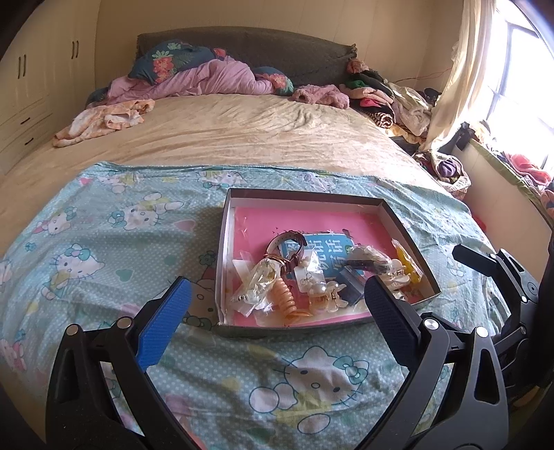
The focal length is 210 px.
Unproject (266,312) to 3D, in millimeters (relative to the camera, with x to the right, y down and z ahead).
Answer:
(-12, 101, 222)

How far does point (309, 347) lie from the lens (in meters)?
0.207

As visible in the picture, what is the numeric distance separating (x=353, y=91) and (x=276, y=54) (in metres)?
0.767

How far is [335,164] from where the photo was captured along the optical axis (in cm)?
57.3

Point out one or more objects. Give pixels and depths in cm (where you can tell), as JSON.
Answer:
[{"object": "shallow cardboard box", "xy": [221, 249], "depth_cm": 25.0}, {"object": "blue card", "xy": [324, 252], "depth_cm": 30.9}, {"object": "purple quilt", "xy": [207, 80], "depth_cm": 112.3}, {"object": "Hello Kitty sheet", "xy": [104, 249], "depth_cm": 24.5}, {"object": "red-strapped watch", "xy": [287, 243], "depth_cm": 31.5}, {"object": "orange coil hair tie", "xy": [286, 298]}]

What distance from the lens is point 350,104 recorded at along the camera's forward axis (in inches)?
60.53

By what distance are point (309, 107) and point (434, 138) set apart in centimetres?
113.0

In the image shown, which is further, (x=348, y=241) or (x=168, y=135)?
(x=168, y=135)

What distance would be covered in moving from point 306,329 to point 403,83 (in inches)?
104.15

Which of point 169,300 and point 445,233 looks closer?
point 169,300

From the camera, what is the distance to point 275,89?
131.5 centimetres

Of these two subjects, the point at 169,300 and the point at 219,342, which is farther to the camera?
the point at 219,342

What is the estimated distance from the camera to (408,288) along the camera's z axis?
0.907ft

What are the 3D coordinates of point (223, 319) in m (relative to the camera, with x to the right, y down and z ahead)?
(-0.053, 0.096, 0.189)

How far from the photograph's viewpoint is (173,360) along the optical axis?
0.166 m

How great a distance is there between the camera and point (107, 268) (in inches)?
8.95

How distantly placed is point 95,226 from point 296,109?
1082mm

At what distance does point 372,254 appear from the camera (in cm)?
25.0
